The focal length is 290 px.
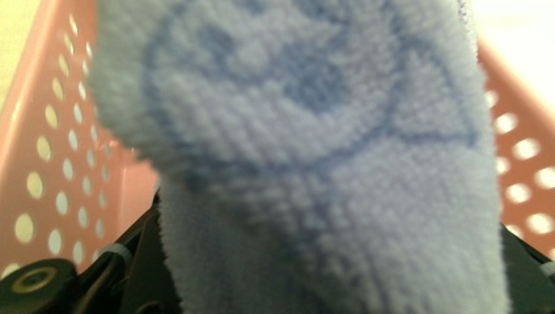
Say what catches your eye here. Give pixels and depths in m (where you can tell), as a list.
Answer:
- basket wall (46, 131)
- cloth (314, 162): 0.049 m

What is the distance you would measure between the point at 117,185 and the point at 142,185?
17mm

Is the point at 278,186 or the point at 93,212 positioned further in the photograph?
the point at 93,212

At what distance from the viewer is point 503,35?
1.029 ft

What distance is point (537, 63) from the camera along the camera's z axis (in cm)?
29.2

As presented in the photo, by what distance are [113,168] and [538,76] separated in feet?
1.302

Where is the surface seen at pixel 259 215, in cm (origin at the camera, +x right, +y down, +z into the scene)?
(-0.3, 1.0, 4.8)

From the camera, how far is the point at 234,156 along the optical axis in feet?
0.156

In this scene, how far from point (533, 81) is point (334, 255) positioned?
0.342m

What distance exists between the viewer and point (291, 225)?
1.88 inches

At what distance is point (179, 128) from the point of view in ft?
0.155

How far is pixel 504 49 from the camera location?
0.300m

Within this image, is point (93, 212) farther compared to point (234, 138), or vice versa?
point (93, 212)

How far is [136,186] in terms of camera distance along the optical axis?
219mm

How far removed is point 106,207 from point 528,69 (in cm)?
40.0

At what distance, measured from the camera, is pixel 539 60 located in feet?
0.968

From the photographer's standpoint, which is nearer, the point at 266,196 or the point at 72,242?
the point at 266,196

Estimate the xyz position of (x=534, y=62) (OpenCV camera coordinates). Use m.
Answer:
(0.267, -0.099, 0.293)
